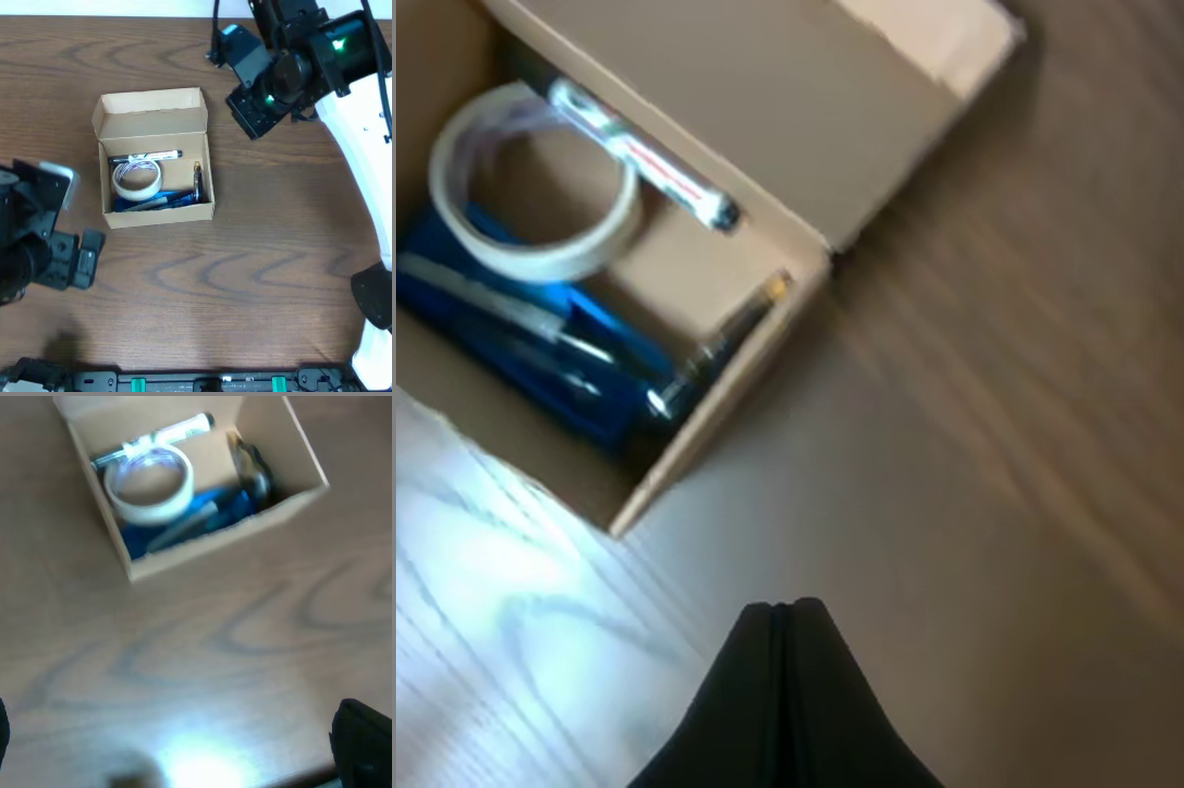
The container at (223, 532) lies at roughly 32.7 centimeters from the camera.
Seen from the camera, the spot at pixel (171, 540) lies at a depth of 35.8 centimeters.
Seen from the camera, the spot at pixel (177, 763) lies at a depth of 36.0 centimeters.
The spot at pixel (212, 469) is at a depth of 40.9 centimeters.
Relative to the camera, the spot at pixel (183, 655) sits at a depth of 37.7 centimeters.
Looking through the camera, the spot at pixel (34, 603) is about 36.0 centimeters away.
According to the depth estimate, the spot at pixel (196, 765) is 36.3 centimeters from the camera.
